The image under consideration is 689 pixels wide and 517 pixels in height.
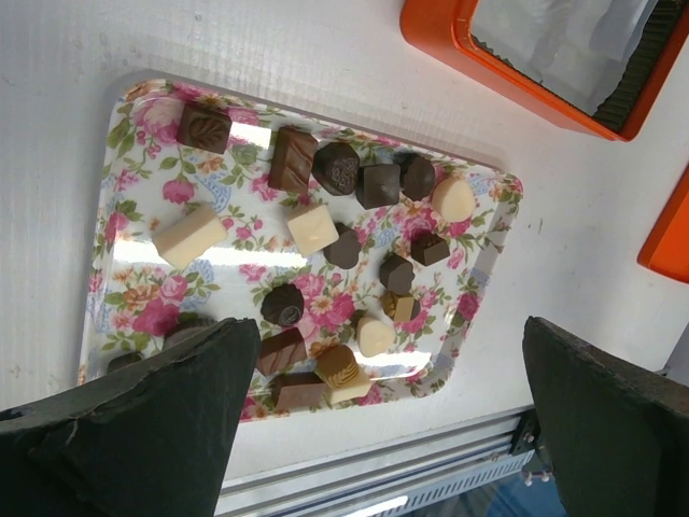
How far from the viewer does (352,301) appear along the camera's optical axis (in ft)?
1.160

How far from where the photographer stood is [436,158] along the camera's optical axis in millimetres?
323

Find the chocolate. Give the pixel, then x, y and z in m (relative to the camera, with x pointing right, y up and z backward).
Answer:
[337,167], at (-0.004, 0.054, -0.283)

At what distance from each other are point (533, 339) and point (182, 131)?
7.77 inches

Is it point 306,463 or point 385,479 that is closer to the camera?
point 306,463

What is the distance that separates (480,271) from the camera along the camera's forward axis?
0.400 m

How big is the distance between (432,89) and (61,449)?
0.978 feet

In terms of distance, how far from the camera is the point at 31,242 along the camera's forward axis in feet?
0.802

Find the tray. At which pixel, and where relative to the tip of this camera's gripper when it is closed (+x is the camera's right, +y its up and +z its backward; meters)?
(142, 97), offset (-0.109, 0.096, -0.083)

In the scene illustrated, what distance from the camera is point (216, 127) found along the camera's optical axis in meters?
0.242

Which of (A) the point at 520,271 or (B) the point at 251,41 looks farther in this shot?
(A) the point at 520,271

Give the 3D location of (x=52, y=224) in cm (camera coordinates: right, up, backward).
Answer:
(-14.4, 1.7, -24.5)

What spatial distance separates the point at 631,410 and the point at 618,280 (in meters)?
0.552

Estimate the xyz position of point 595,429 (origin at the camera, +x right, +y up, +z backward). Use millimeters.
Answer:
(51, -35, -90)

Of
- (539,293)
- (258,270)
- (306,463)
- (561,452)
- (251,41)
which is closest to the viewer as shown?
(561,452)

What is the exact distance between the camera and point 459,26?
9.43 inches

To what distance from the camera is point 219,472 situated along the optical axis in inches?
4.80

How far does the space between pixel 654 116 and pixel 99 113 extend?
1.575 feet

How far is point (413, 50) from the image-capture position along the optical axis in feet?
0.961
